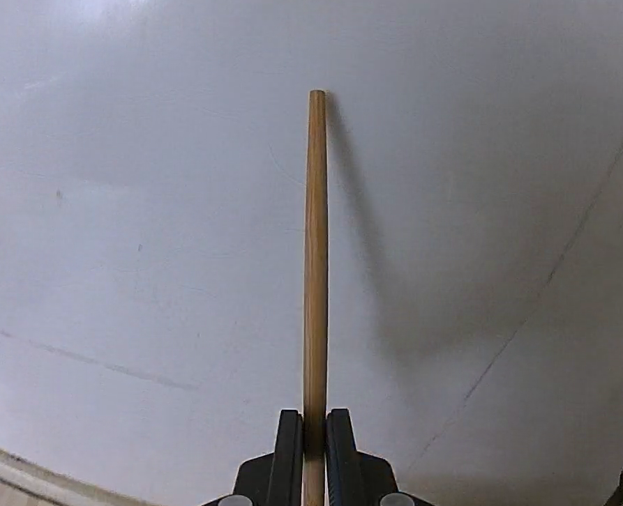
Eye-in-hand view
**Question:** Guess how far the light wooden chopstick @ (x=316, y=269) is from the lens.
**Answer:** 122 mm

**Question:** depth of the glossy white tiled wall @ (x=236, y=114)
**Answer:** 122 mm

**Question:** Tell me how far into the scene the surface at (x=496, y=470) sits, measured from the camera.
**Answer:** 217 mm

